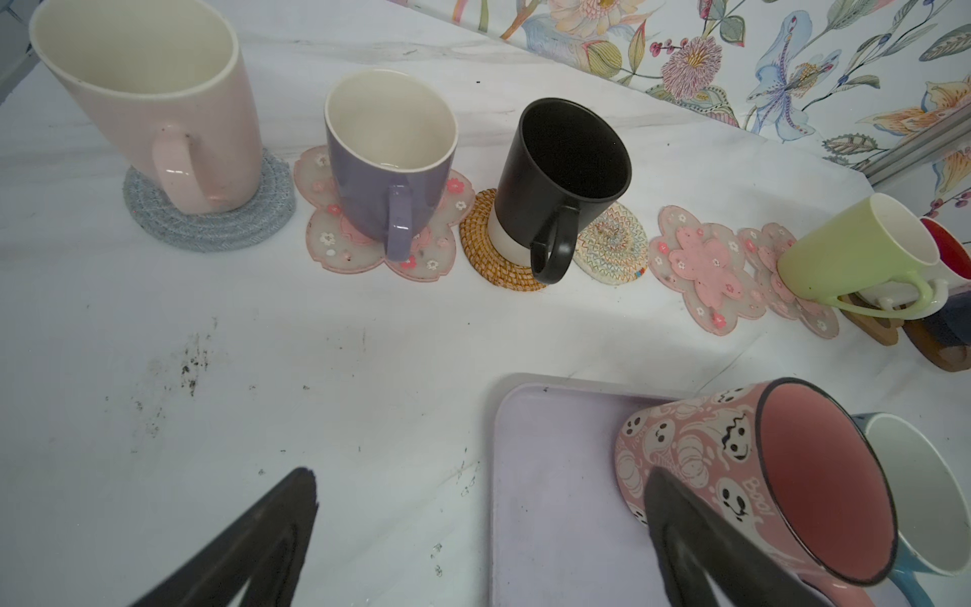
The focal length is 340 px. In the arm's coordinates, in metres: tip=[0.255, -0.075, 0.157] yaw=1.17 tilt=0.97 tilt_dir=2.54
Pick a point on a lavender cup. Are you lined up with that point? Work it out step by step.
Lavender cup: at (396, 121)
Where the gripper would land if lowered vertically: (414, 488)
Error right in the image ~ -0.040 m
Error up in the image ~ 0.236 m
Image right, in the arm's axes = (cos(yaw), sin(yaw)) = (cos(1.17), sin(1.17)) = (0.390, 0.921)
Image up, in the arm's axes = (-sin(yaw), cos(yaw)) = (-0.921, 0.390)
Move = error right * image right + error up * image up = -0.040 * (0.390, 0.921) + 0.236 * (-0.921, 0.390) = (-0.233, 0.055) m
New position = tip + move = (0.255, -0.075) + (-0.233, 0.055) = (0.022, -0.020) m
Distance to move = sqrt((-0.233)**2 + 0.055**2) = 0.239 m
Lined up (within 0.02 m)? 0.239 >= 0.02, so no
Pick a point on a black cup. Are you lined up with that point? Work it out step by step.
Black cup: at (568, 163)
Where the gripper would land if lowered vertically: (414, 488)
Error right in the image ~ 0.100 m
Error up in the image ~ 0.223 m
Image right, in the arm's axes = (cos(yaw), sin(yaw)) = (cos(1.17), sin(1.17)) = (0.390, 0.921)
Image up, in the arm's axes = (-sin(yaw), cos(yaw)) = (-0.921, 0.390)
Move = error right * image right + error up * image up = 0.100 * (0.390, 0.921) + 0.223 * (-0.921, 0.390) = (-0.166, 0.179) m
New position = tip + move = (0.255, -0.075) + (-0.166, 0.179) = (0.089, 0.104) m
Distance to move = sqrt((-0.166)**2 + 0.179**2) = 0.244 m
Lined up (within 0.02 m)? 0.244 >= 0.02, so no
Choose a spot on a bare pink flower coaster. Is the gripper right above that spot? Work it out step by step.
Bare pink flower coaster: at (696, 262)
Where the gripper would land if lowered vertically: (414, 488)
Error right in the image ~ 0.304 m
Error up in the image ~ 0.210 m
Image right, in the arm's axes = (cos(yaw), sin(yaw)) = (cos(1.17), sin(1.17)) = (0.390, 0.921)
Image up, in the arm's axes = (-sin(yaw), cos(yaw)) = (-0.921, 0.390)
Move = error right * image right + error up * image up = 0.304 * (0.390, 0.921) + 0.210 * (-0.921, 0.390) = (-0.075, 0.362) m
New position = tip + move = (0.255, -0.075) + (-0.075, 0.362) = (0.180, 0.287) m
Distance to move = sqrt((-0.075)**2 + 0.362**2) = 0.370 m
Lined up (within 0.02 m)? 0.370 >= 0.02, so no
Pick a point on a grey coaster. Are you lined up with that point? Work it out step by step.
Grey coaster: at (230, 230)
Where the gripper would land if lowered vertically: (414, 488)
Error right in the image ~ -0.146 m
Error up in the image ~ 0.157 m
Image right, in the arm's axes = (cos(yaw), sin(yaw)) = (cos(1.17), sin(1.17)) = (0.390, 0.921)
Image up, in the arm's axes = (-sin(yaw), cos(yaw)) = (-0.921, 0.390)
Move = error right * image right + error up * image up = -0.146 * (0.390, 0.921) + 0.157 * (-0.921, 0.390) = (-0.202, -0.073) m
New position = tip + move = (0.255, -0.075) + (-0.202, -0.073) = (0.053, -0.148) m
Distance to move = sqrt((-0.202)**2 + (-0.073)**2) = 0.215 m
Lined up (within 0.02 m)? 0.215 >= 0.02, so no
